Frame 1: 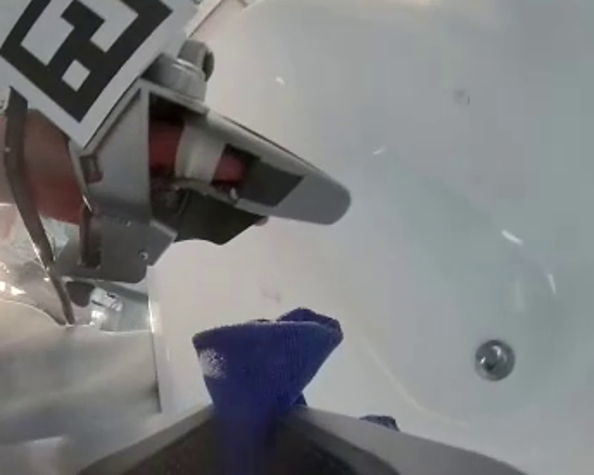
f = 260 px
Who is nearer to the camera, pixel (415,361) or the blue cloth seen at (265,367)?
the blue cloth seen at (265,367)

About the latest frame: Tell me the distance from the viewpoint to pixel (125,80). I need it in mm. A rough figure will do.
80 mm

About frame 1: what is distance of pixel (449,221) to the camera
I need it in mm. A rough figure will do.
571 mm

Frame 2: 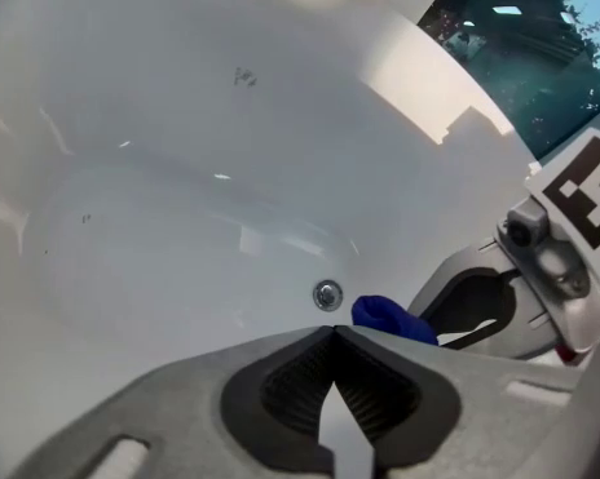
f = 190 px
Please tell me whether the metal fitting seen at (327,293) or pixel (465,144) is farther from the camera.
the metal fitting seen at (327,293)

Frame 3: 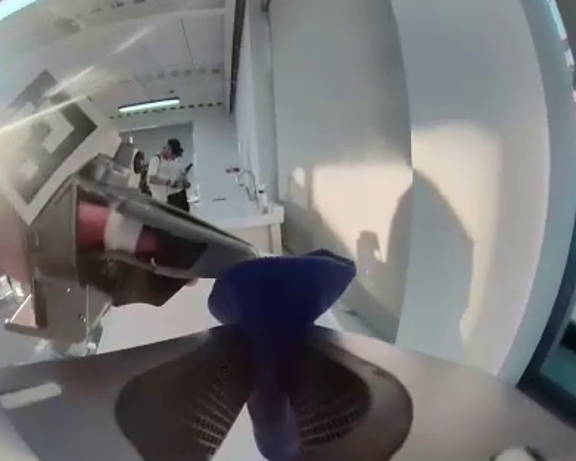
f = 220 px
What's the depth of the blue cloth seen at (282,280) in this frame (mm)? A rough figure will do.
98 mm

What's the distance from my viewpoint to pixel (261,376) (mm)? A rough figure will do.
100 mm

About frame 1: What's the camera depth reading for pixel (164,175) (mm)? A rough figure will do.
114 mm

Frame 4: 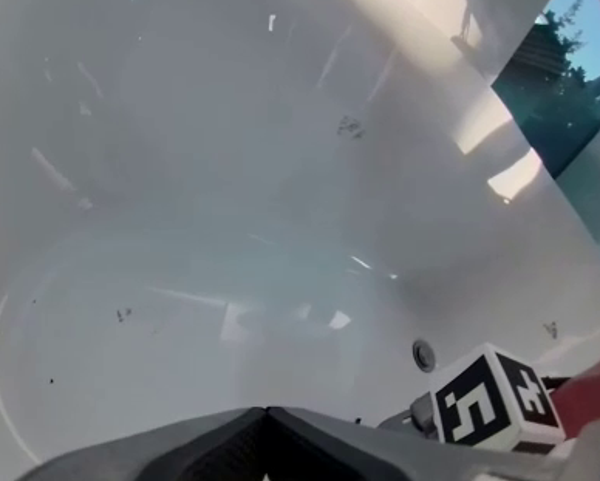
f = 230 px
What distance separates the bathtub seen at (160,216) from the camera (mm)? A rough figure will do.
314 mm

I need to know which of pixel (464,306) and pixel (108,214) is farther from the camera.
pixel (464,306)

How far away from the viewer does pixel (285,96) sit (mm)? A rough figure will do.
313 mm

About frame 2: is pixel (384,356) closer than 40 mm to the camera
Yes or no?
no

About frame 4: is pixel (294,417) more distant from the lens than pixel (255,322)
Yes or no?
no

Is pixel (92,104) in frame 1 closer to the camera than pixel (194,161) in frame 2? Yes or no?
yes

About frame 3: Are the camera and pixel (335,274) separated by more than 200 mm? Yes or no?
no

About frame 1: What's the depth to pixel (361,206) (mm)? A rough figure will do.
766 mm

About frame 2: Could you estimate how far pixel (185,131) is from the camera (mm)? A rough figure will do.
343 mm

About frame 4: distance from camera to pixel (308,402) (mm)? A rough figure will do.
253 mm

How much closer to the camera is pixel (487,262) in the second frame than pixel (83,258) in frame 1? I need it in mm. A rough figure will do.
26 mm

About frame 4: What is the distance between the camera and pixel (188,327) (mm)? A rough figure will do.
248 mm

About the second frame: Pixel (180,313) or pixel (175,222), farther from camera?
pixel (175,222)

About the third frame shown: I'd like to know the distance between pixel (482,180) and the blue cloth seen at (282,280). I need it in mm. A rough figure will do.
289 mm

